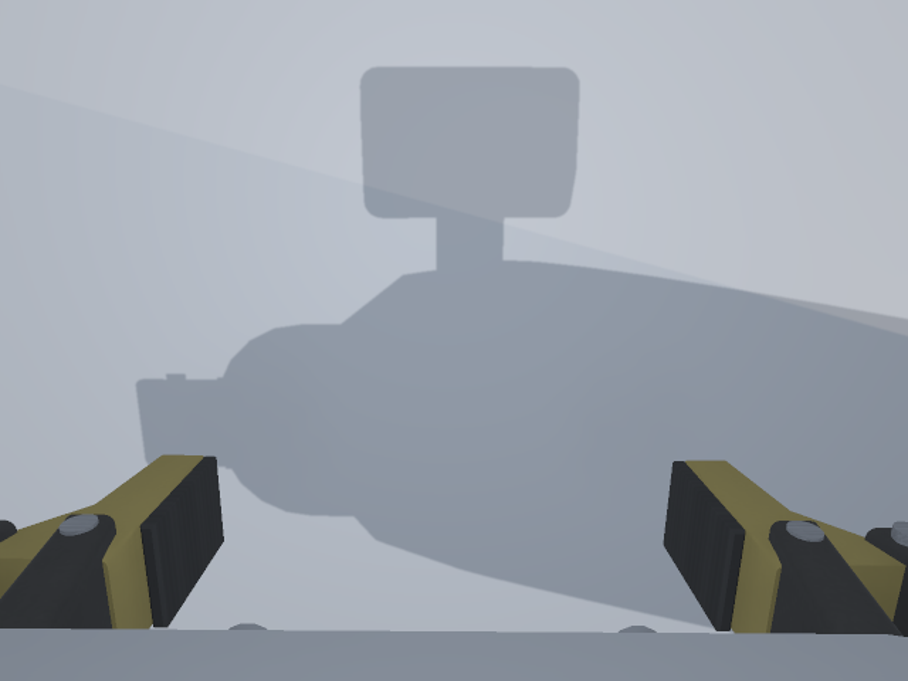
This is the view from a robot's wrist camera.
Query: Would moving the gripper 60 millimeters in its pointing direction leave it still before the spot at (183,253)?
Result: nope
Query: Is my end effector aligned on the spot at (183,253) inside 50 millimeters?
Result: nope
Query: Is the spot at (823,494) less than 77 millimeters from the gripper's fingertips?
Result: nope
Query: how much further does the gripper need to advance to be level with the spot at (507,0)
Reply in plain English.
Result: Approx. 35 millimeters.
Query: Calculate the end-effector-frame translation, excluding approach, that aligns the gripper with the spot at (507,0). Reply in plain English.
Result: 13 millimeters to the right and 96 millimeters up should do it.
